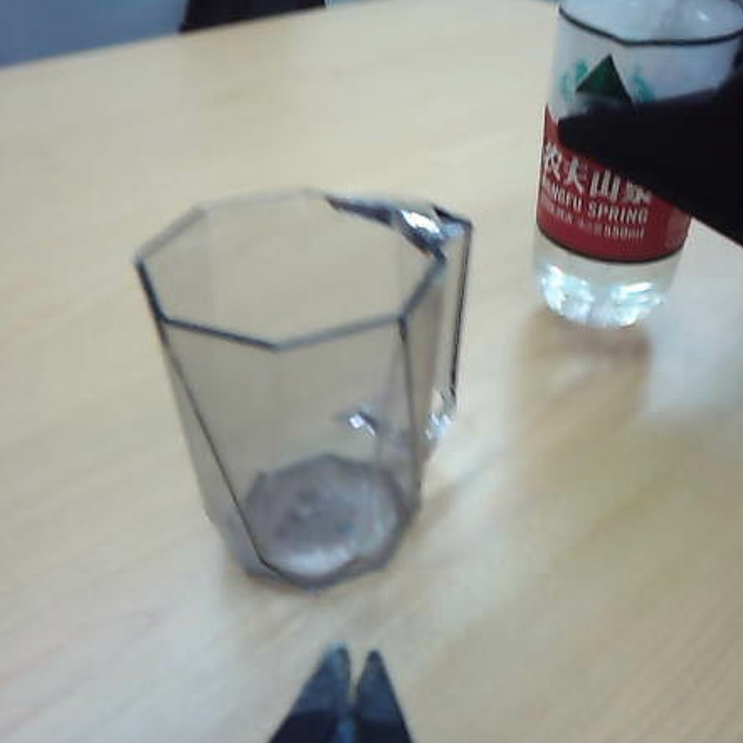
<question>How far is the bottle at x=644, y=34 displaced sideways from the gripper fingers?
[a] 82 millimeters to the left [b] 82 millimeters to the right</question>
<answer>b</answer>
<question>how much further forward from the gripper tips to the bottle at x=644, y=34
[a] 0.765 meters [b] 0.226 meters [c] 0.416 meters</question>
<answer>b</answer>
